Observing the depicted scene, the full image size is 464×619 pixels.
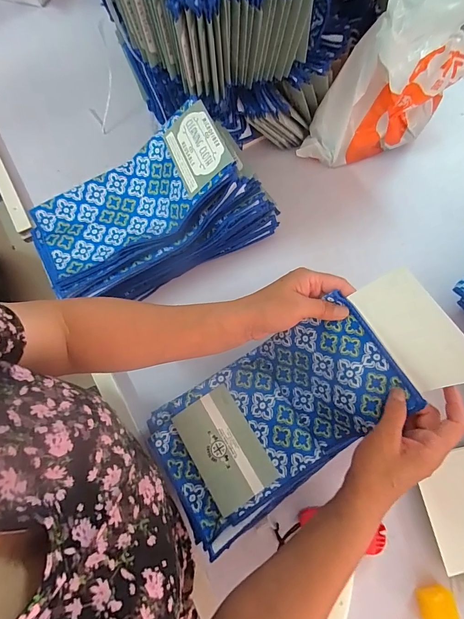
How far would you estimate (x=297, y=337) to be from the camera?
397mm

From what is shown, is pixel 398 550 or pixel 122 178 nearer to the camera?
pixel 398 550

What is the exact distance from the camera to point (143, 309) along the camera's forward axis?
0.380m

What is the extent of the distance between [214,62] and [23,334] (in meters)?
0.383

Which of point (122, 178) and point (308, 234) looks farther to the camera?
point (308, 234)

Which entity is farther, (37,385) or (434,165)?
(434,165)

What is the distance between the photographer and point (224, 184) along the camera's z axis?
1.417 feet

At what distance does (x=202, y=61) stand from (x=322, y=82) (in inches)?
7.74

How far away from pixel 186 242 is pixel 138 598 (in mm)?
379

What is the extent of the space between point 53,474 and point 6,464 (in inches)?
1.42

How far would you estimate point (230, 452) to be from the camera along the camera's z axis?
402 millimetres

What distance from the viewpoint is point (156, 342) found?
370 millimetres

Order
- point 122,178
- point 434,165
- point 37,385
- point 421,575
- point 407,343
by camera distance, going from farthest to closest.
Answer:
1. point 434,165
2. point 122,178
3. point 421,575
4. point 407,343
5. point 37,385

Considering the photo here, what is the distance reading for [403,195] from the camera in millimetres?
600

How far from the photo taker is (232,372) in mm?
430

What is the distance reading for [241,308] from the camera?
355 millimetres

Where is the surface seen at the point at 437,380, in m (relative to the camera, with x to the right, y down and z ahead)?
(0.194, 0.066, 0.318)

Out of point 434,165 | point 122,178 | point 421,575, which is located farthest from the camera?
point 434,165

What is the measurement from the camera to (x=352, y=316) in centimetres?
35.2

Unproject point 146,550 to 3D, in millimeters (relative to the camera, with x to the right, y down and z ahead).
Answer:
(-57, 163, 251)

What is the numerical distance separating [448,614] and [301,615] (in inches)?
7.94

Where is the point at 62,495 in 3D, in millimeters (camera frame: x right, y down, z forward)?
(-108, 118, 239)

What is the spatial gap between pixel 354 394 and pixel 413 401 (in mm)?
56
